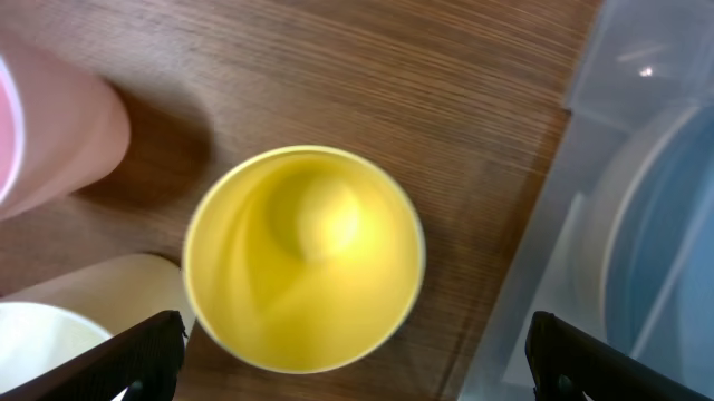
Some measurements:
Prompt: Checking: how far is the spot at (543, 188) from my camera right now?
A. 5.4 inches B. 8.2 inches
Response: B. 8.2 inches

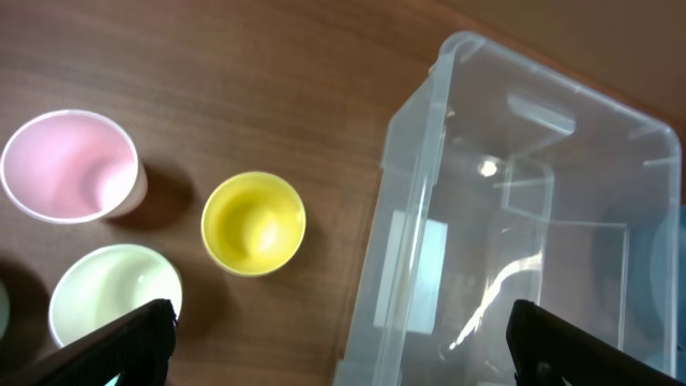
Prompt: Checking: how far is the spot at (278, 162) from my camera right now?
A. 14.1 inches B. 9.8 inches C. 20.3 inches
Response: A. 14.1 inches

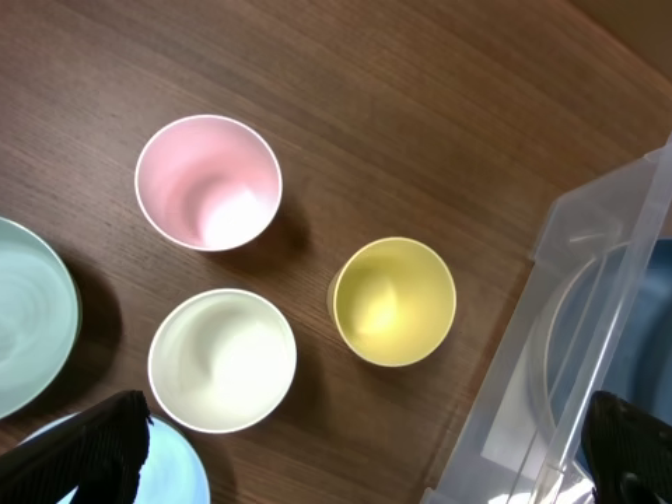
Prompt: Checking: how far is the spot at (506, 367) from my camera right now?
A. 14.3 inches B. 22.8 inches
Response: A. 14.3 inches

